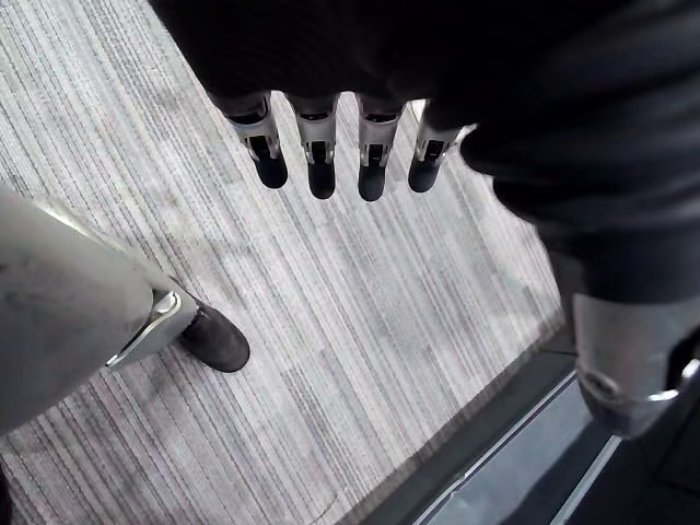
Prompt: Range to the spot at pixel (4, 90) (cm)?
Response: 42.7

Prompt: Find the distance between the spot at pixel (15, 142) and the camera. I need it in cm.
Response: 42.7

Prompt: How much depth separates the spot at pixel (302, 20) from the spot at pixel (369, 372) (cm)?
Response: 50.8

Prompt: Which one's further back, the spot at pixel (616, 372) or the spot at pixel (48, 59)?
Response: spot at pixel (48, 59)

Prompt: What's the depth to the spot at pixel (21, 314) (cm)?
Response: 12.4

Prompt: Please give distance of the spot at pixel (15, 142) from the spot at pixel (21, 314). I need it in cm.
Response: 47.8

